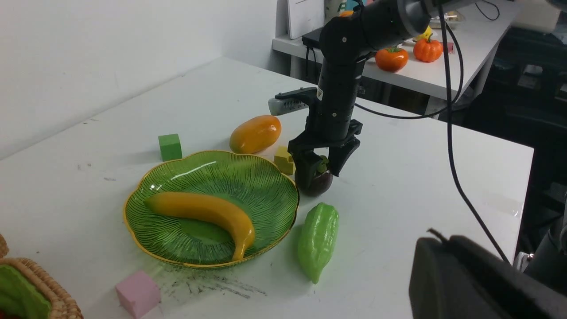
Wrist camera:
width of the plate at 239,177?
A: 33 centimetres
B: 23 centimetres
B: 23 centimetres
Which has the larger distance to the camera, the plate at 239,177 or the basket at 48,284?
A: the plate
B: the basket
A: the plate
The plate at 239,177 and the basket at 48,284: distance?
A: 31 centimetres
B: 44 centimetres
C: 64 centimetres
A: 31 centimetres
